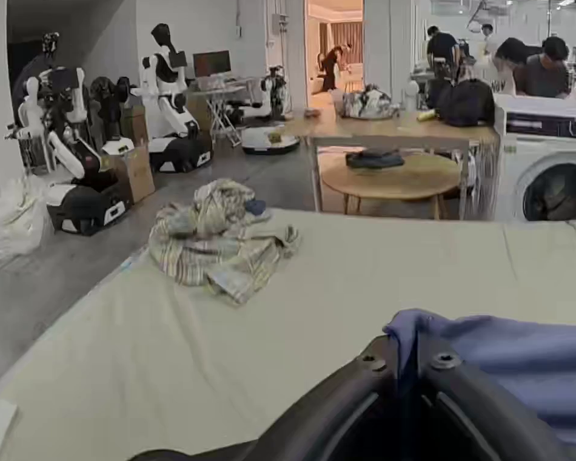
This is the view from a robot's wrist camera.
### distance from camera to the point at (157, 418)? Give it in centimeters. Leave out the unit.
48.3

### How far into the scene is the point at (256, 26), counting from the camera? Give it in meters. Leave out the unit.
5.278

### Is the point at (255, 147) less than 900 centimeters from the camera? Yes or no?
yes

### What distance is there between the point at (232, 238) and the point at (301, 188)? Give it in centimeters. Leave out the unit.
209.2

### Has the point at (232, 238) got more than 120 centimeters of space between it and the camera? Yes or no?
no

